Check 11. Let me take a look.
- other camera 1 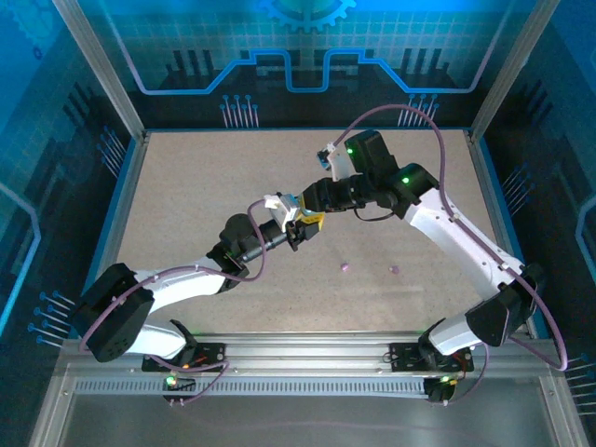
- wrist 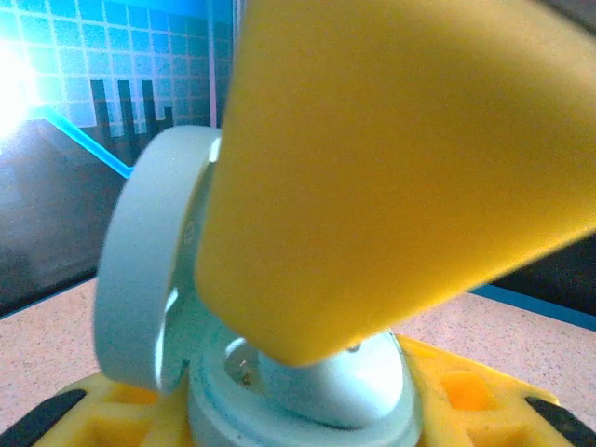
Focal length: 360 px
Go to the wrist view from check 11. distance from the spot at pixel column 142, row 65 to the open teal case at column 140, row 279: 65 centimeters.
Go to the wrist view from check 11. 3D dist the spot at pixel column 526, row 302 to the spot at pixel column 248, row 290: 69 centimeters.
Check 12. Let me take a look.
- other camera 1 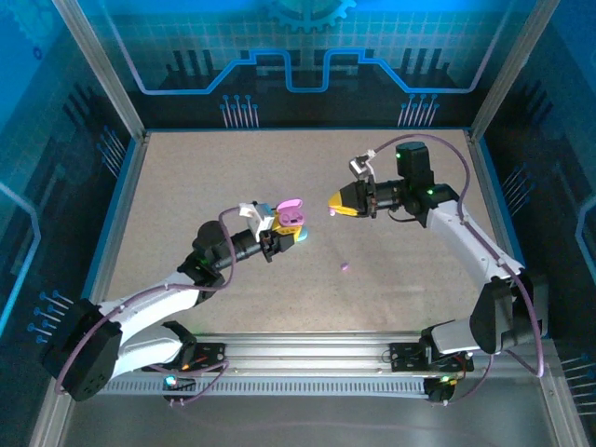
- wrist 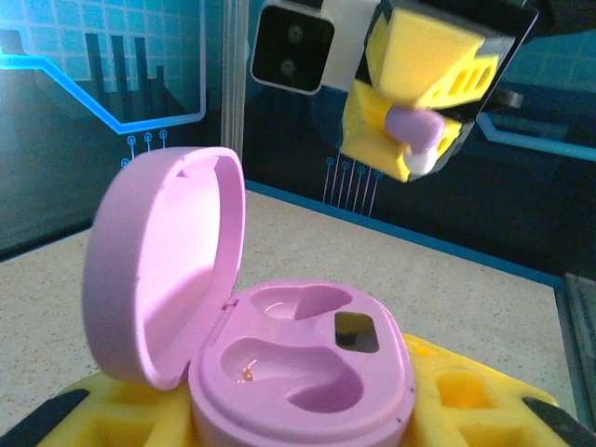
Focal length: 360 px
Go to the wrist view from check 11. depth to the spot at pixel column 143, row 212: 4 centimeters.
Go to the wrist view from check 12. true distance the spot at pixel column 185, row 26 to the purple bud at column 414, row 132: 70 centimeters.
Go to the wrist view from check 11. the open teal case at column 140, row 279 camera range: 4 centimeters.
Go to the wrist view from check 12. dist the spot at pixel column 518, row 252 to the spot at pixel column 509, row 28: 60 centimeters.
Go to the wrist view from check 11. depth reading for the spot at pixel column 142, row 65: 58 centimeters.
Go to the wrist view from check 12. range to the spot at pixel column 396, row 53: 12 centimeters.
